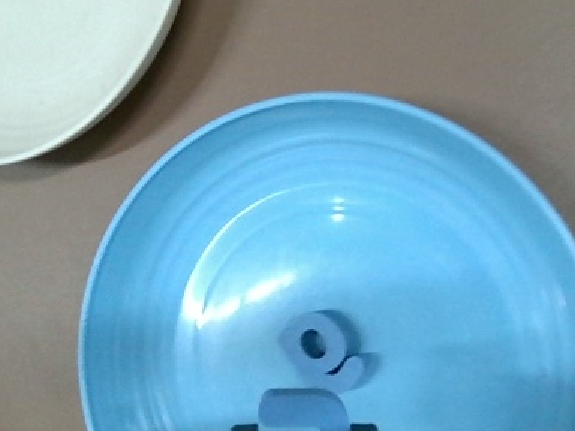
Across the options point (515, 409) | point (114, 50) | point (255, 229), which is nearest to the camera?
point (515, 409)

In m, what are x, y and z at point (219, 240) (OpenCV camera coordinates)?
(-0.027, 0.010, 0.241)

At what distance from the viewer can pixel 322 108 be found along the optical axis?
0.207 metres

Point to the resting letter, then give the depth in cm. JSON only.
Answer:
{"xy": [327, 347], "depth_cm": 21.6}

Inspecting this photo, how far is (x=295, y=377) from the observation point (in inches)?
9.04

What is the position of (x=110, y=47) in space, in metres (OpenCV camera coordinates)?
(-0.078, -0.075, 0.269)

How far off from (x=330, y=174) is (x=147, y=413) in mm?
125

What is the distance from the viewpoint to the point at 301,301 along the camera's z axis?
230 millimetres

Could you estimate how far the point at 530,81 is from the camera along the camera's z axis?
206 mm

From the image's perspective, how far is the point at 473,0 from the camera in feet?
0.704

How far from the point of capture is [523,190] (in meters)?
0.179

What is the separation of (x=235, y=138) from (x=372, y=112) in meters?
0.054

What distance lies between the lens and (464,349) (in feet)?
0.672

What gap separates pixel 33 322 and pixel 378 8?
21.3 cm

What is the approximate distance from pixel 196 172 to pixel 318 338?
80 mm

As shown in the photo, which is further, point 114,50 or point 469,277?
point 114,50

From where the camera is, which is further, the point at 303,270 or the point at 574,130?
the point at 303,270

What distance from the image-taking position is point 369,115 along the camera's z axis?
0.662 feet
